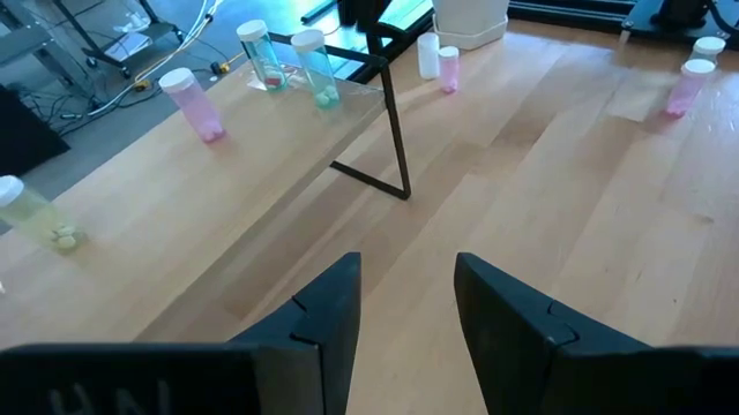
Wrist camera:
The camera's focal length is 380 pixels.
[request] Is more or less of the pink bottle at 178,82 found on the photo's right half than on its left half?
[reply] less
[request] Taking horizontal pixel position as a number rising toward the right, does the pink bottle at 178,82 score higher than the white cap at 306,40?
[reply] no
